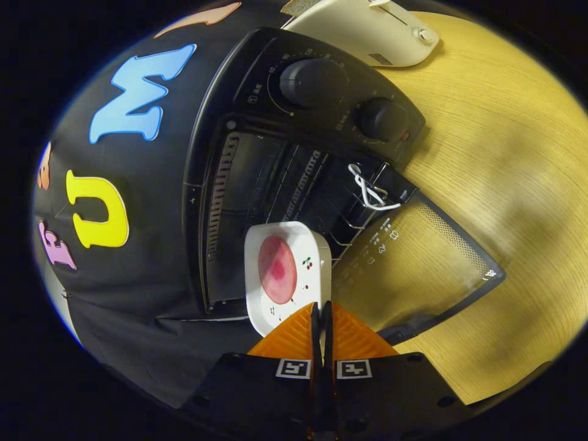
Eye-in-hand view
By my estimate, the black toaster oven near (237, 92) is 8 centimeters from the camera.
The estimated distance from the spot at (467, 193) to the black toaster oven near (237, 92) is 19 centimeters.
The spot at (440, 234) and the spot at (328, 337) differ in depth, and the closer of them is the spot at (328, 337).
Along the camera's viewing axis, the spot at (359, 105) is 11 centimeters out.
The 3D distance between the spot at (247, 94) and the spot at (328, 337) comes to 16 centimeters.
Given the spot at (458, 144) and the spot at (247, 94), the farther one from the lens is the spot at (458, 144).
Taking depth into account, the spot at (359, 105) and the spot at (416, 91) are 14 centimeters apart.
Out of the spot at (467, 193) and the spot at (416, 91), the one further from the camera is the spot at (416, 91).
